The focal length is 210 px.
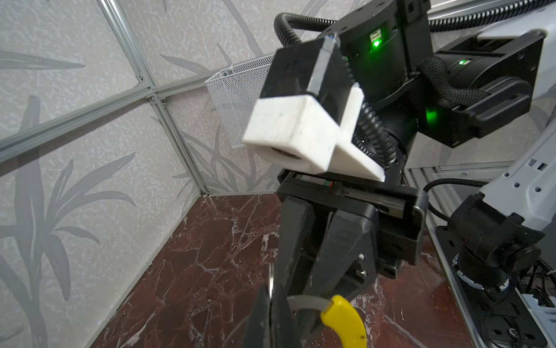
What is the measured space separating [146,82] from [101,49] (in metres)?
0.120

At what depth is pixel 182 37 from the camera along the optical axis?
0.575 metres

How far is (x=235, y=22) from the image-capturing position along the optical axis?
1.745ft

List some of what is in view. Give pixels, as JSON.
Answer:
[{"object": "thin grey ring", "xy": [307, 302]}, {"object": "yellow sleeve", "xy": [346, 326]}]

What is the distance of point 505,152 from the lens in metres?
0.565

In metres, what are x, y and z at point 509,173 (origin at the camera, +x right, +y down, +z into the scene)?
(0.313, 0.000, 0.293)

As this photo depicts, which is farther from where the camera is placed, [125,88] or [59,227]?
[125,88]

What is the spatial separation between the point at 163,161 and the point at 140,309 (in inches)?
16.19

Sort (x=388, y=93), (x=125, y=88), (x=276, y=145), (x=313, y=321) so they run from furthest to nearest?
1. (x=125, y=88)
2. (x=388, y=93)
3. (x=313, y=321)
4. (x=276, y=145)

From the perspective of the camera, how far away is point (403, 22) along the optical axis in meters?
0.144

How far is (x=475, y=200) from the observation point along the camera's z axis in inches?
12.53

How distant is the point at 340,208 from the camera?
0.130 meters

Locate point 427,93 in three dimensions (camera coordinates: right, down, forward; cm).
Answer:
(11.9, -5.9, 17.1)

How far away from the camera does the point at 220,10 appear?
523mm

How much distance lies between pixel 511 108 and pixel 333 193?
0.138 meters

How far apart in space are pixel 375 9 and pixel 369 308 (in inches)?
16.40

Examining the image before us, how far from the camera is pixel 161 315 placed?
0.457 m

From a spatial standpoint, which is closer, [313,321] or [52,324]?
[313,321]
